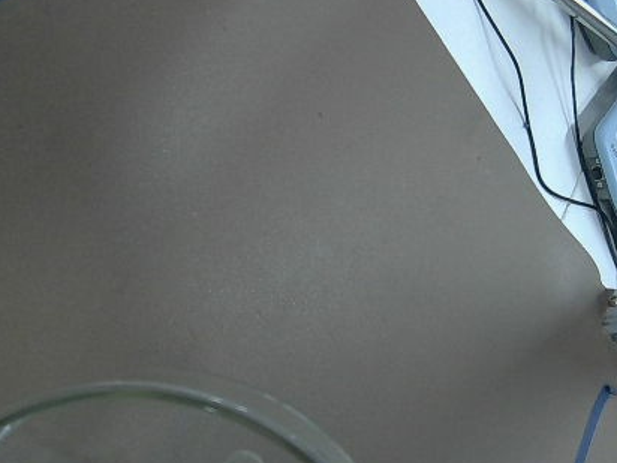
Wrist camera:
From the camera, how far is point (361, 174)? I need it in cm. It's 33.6 centimeters away.
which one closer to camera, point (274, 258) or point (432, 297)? Point (274, 258) is in front.
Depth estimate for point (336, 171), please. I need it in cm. 32.5 centimeters, roughly.
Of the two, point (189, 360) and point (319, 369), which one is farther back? It would be point (319, 369).
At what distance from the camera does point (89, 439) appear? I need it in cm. It's 22.1 centimeters away.
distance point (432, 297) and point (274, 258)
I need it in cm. ~10.3 centimeters
